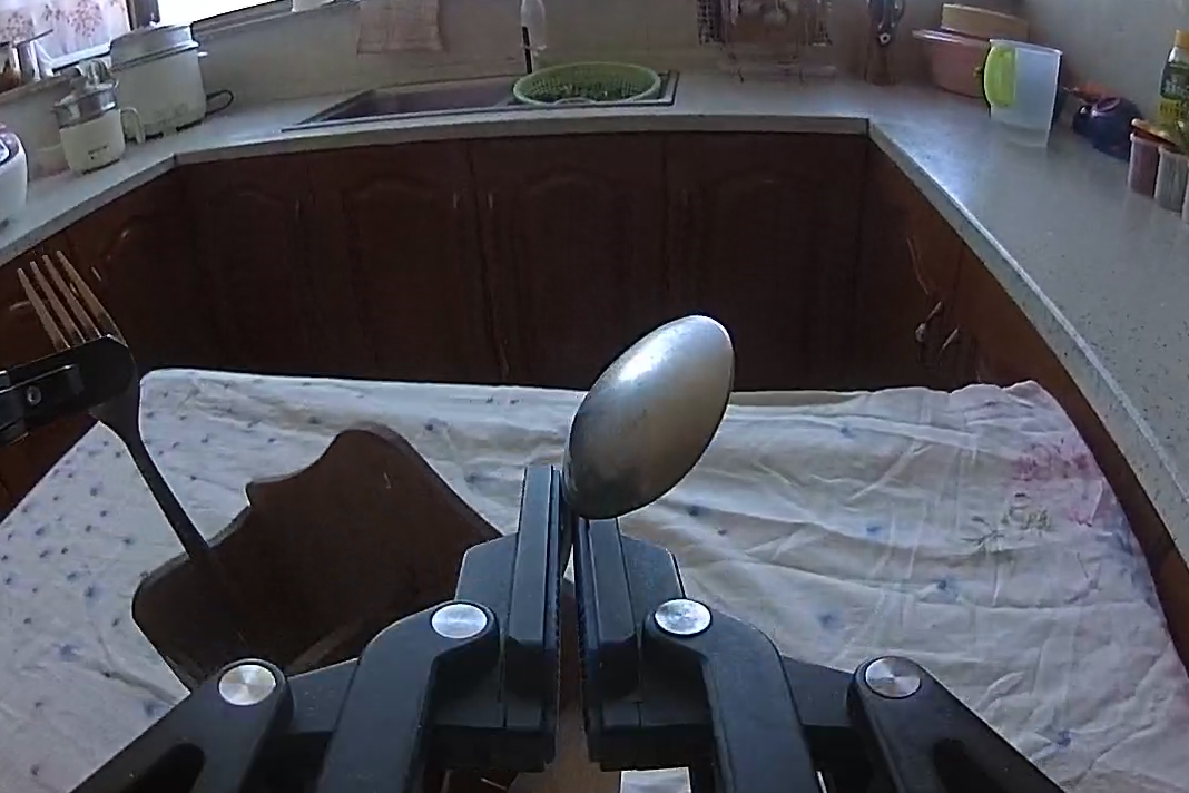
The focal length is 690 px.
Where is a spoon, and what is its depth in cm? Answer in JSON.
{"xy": [644, 424], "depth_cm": 9.9}
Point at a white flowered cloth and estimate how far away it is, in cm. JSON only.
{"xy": [946, 529], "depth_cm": 33.6}
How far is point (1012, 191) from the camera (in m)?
0.685
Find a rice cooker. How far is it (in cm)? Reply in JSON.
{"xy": [155, 62], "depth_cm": 151.0}
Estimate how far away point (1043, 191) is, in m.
0.687
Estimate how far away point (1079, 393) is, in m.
0.396
